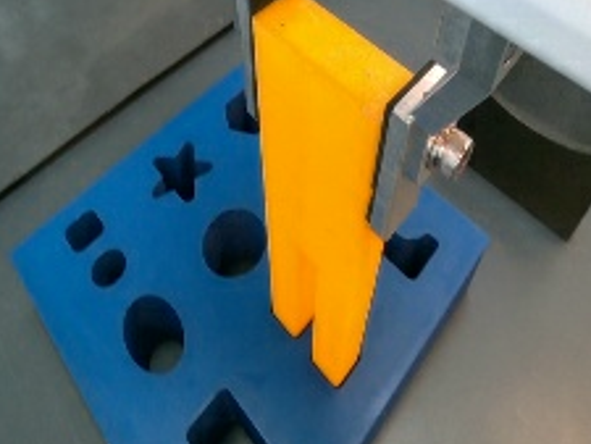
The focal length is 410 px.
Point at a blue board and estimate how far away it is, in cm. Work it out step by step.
Pixel: (166, 256)
Endpoints: (56, 219), (379, 425)
Size in the image = √((379 − 56)² + (425 − 219)²) = 383 px
Physical size ≈ 23.5 cm
Depth = focal length × physical size / size in the image = 410 × 23.5 / 383 = 25.2 cm
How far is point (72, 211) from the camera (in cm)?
28.6
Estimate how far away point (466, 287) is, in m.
0.286
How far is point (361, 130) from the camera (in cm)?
11.4
